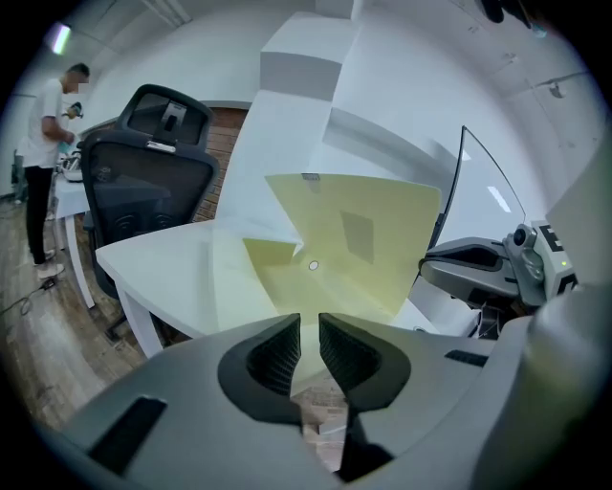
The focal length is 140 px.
what is distance of pixel <188, 282> to the camera
Give it in millimetres. Leave out the unit.
Answer: 189
Order pixel <183, 200> and pixel <379, 116> by distance to the camera: which is closest?
Answer: pixel <183, 200>
Depth to pixel <214, 153>, please. Give it in millimetres. Leave out the unit.
Answer: 791
How far does pixel <268, 218> lie from the point of view of this shot? Give it in millimetres. Leave out the unit.
Answer: 704
What is the true 3D distance from pixel <183, 200> to pixel <379, 116>? Give it in millimetres. Leave out the unit.
Answer: 1036
how far away is pixel <404, 150> from the camera in this shot
Give it in millimetres. Leave out the unit.
Answer: 695
Would pixel <230, 135> be more than 500 millimeters from the camera in this shot?
Answer: Yes
